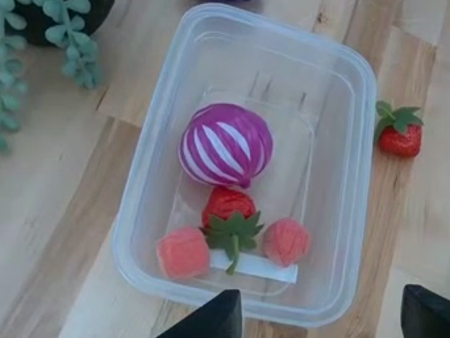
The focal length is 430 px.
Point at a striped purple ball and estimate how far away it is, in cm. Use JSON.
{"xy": [228, 141], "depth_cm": 22.5}
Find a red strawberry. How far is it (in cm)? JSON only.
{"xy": [228, 201], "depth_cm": 23.8}
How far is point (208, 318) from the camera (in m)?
0.09
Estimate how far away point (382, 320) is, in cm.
27.6
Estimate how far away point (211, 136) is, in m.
0.22
